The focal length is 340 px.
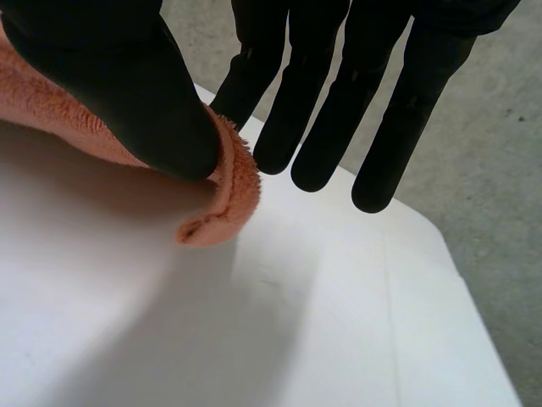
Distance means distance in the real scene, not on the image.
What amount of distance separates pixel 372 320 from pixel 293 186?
0.20 metres

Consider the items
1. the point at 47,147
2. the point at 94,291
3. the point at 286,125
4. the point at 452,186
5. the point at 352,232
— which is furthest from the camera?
the point at 452,186

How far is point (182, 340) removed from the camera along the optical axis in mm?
190

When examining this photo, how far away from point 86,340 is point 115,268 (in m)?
0.05

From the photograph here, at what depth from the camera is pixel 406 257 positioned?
41.8cm

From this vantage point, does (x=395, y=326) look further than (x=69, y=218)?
Yes

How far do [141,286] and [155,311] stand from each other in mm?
20

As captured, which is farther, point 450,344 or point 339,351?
point 450,344

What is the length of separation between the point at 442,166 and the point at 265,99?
332 mm

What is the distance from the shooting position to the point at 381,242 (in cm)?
41.8

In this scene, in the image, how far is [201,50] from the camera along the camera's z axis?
0.60m

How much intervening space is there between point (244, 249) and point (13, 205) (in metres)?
0.16

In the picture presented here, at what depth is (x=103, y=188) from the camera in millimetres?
257

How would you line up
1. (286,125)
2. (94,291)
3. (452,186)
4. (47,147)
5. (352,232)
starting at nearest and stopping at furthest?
(286,125)
(94,291)
(47,147)
(352,232)
(452,186)

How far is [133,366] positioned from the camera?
16.7 cm

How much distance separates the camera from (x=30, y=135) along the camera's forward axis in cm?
26.6

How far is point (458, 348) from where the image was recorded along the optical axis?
302 millimetres

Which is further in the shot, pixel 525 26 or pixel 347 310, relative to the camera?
pixel 525 26

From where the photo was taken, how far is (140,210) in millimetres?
256

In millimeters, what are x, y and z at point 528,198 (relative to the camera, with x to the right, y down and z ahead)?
(444, -3, 562)

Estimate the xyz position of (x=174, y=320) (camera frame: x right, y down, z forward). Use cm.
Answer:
(-5.5, 7.1, 19.8)

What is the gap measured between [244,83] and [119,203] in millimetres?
165

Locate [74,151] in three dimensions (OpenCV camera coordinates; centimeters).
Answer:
(-16.1, -4.1, 27.6)
